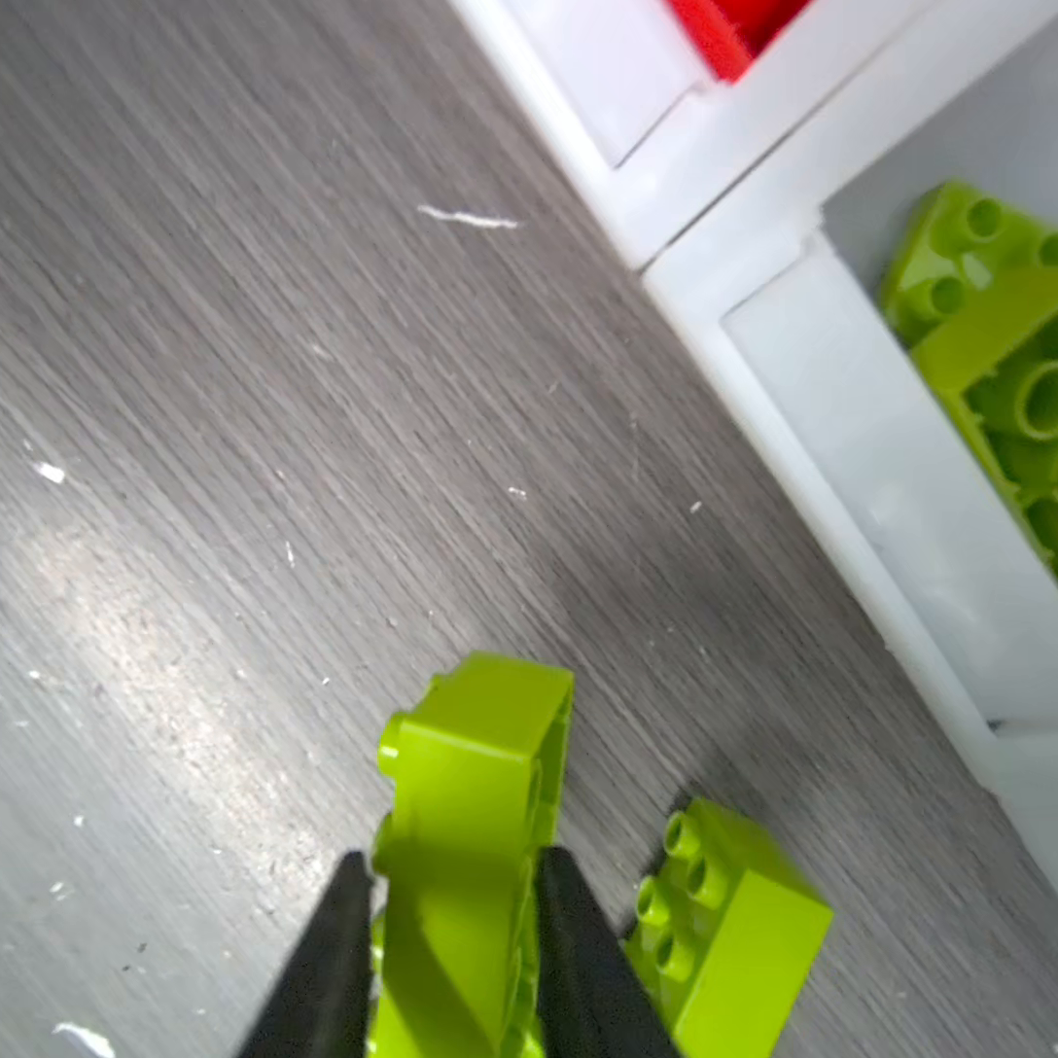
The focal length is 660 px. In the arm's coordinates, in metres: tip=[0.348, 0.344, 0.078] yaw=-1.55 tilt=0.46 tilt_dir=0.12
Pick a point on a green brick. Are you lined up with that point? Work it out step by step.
Green brick: at (476, 758)
Spot straight below the gripper: (452, 881)
Offset right in the picture ~ 0.003 m
Offset up in the picture ~ 0.018 m
Picture right, in the arm's axes = (cos(yaw), sin(yaw)) = (cos(-1.55), sin(-1.55)) = (0.021, -1.000)
Picture up, in the arm's axes = (-sin(yaw), cos(yaw)) = (1.000, 0.021)
Move = offset right * picture right + offset up * picture up = 0.003 * (0.021, -1.000) + 0.018 * (1.000, 0.021) = (0.018, -0.003) m
Target = tip + move = (0.348, 0.344) + (0.018, -0.003) = (0.366, 0.341) m
Length of the move = sqrt(0.018**2 + (-0.003)**2) = 0.018 m
Lined up (within 0.02 m)? 0.018 < 0.02, so yes
